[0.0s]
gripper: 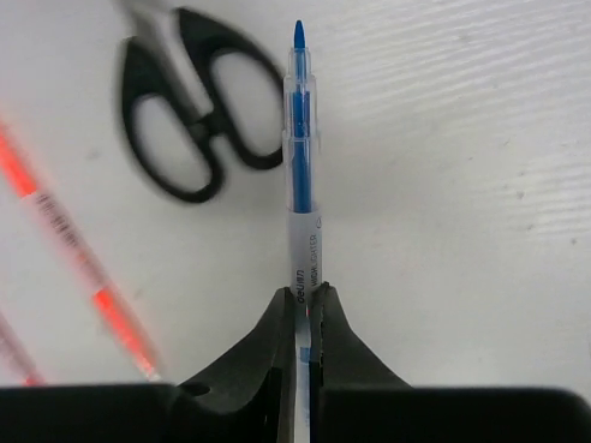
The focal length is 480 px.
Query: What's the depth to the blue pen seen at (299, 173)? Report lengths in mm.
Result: 120
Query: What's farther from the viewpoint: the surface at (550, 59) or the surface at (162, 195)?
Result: surface at (162, 195)
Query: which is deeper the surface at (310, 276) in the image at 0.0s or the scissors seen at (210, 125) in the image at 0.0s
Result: scissors seen at (210, 125) in the image at 0.0s
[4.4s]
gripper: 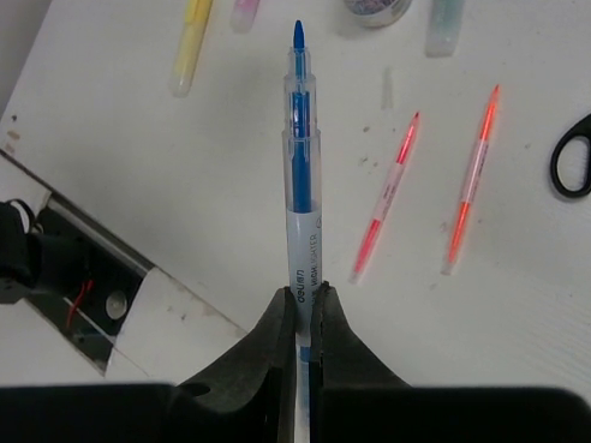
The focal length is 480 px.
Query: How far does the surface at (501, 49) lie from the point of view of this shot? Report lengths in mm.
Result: 355
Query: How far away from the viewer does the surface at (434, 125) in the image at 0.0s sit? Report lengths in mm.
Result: 172
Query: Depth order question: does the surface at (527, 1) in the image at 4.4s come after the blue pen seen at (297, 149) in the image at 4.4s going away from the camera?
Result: Yes
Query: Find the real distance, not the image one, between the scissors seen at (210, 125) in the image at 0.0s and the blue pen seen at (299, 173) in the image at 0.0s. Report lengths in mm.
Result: 68
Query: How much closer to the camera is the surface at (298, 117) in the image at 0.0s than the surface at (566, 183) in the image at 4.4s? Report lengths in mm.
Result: 201
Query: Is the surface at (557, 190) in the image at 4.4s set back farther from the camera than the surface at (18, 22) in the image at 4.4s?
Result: No
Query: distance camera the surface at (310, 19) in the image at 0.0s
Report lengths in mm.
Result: 165
